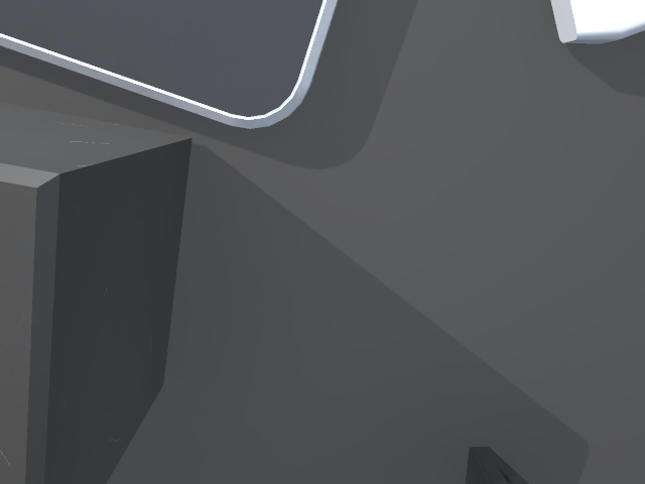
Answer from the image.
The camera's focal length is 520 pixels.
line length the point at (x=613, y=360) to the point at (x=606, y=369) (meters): 0.002
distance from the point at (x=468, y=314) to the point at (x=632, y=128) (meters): 0.045
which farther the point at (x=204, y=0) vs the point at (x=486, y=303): point at (x=486, y=303)
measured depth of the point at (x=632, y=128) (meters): 0.093
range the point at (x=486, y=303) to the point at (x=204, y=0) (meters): 0.074
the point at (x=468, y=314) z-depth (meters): 0.103
